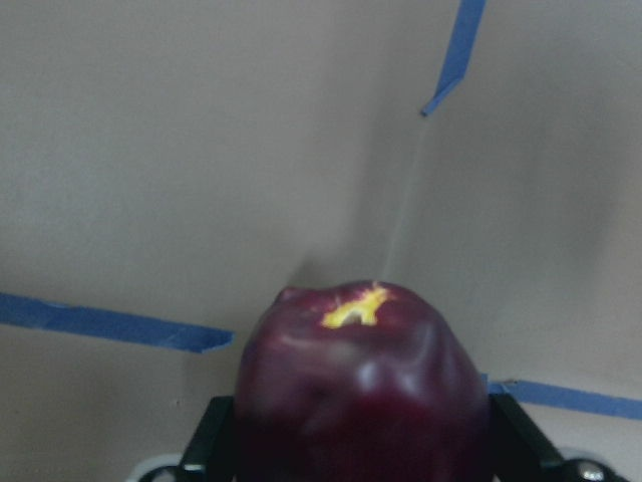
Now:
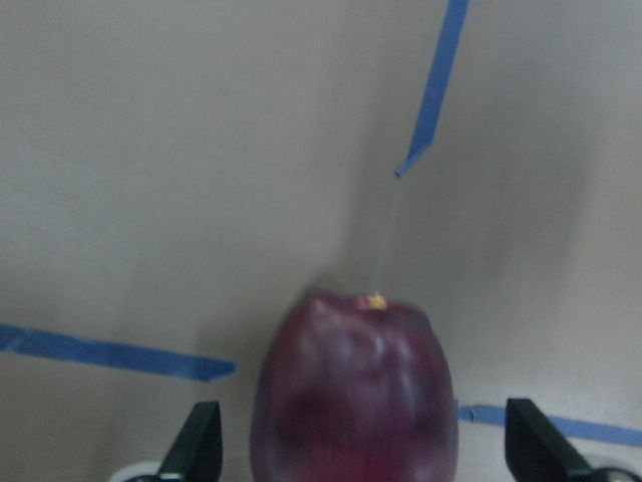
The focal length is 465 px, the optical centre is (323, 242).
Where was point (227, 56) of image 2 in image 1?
out of view
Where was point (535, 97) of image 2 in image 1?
out of view
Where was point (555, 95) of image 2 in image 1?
out of view
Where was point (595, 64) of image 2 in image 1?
out of view
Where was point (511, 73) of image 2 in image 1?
out of view
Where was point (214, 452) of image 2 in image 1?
on the gripper
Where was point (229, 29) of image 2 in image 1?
out of view
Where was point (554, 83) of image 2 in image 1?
out of view
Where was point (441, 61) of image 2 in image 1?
out of view
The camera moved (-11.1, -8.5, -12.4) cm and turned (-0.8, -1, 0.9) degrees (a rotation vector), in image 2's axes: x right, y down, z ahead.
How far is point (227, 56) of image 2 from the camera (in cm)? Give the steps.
Same point in image 1: out of view, so can't triangulate
Depth ≈ 21.2 cm
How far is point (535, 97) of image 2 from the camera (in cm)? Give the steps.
Same point in image 1: out of view, so can't triangulate
Depth ≈ 24.2 cm
